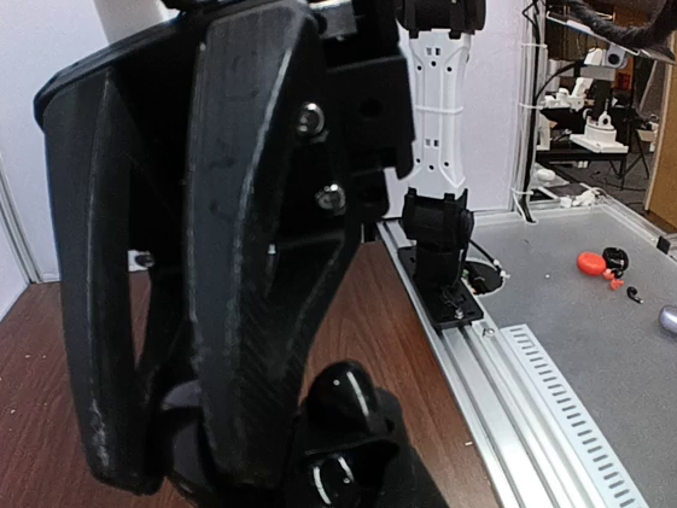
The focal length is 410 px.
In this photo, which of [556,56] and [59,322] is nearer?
[59,322]

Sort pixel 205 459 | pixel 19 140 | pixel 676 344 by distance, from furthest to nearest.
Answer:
pixel 19 140
pixel 676 344
pixel 205 459

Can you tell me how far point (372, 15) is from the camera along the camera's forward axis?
83 mm

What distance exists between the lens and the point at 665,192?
224.3 centimetres

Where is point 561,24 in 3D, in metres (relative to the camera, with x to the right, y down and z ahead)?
(0.370, -0.383, 0.532)

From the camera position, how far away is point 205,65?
0.062 meters

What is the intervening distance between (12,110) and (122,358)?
31.49 inches

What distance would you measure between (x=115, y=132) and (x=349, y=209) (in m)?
0.055

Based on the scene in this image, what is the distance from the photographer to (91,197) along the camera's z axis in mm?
59

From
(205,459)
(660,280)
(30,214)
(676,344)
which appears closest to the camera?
(205,459)

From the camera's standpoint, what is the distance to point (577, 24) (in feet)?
1.676

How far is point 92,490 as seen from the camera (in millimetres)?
302

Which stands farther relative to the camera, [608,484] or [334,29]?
[608,484]

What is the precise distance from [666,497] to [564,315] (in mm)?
279

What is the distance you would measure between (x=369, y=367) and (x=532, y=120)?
54.3cm

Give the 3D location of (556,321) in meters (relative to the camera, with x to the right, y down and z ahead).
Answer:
(0.283, 0.088, 0.470)

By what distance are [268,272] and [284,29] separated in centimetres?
4.1

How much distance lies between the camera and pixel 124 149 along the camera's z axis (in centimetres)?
7.0

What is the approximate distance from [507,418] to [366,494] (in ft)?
1.135

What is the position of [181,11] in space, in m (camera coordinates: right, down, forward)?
(-0.039, -0.059, 0.083)

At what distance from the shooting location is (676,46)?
185.0 cm

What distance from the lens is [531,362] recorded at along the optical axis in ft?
1.366

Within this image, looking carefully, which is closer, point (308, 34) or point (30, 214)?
point (308, 34)
